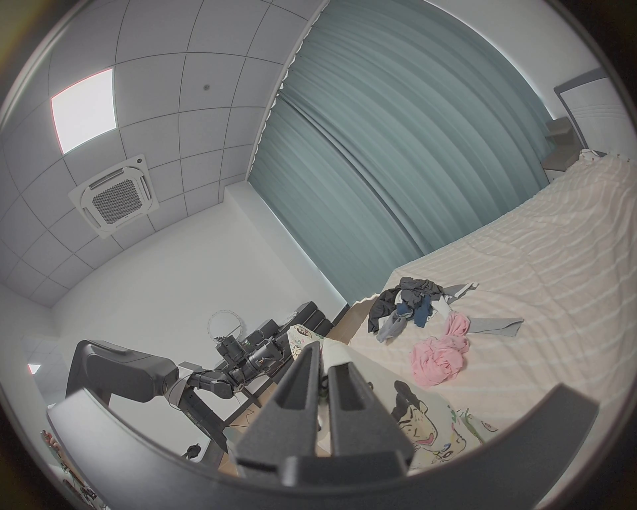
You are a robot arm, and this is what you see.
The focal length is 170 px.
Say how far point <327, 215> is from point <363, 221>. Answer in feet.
roughly 1.6 ft
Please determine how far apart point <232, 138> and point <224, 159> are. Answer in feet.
roughly 1.2 ft
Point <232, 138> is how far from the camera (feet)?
roughly 6.2 ft
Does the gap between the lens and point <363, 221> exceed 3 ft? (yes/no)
yes
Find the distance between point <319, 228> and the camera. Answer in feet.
roughly 7.8 ft
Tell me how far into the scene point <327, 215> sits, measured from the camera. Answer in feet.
roughly 7.1 ft
